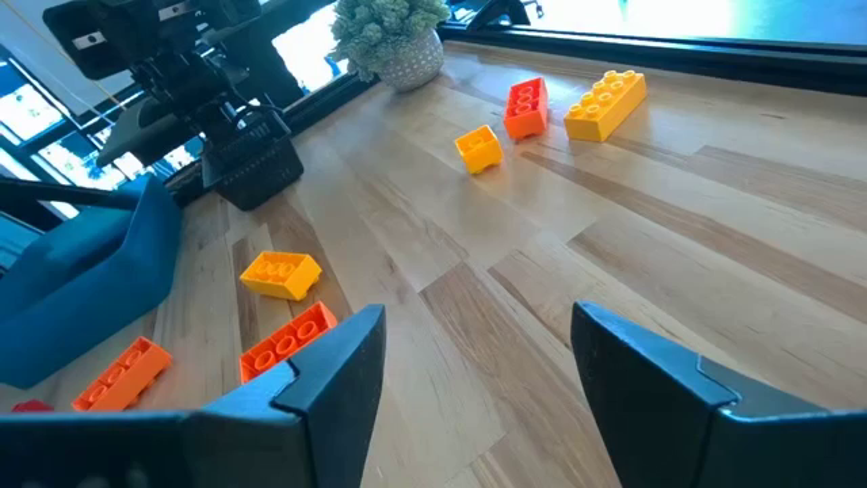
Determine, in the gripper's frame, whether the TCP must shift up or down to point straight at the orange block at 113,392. Down.
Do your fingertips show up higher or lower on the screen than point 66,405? Higher.
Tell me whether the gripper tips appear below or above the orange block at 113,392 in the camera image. Above.
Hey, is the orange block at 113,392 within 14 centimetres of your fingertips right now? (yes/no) No.
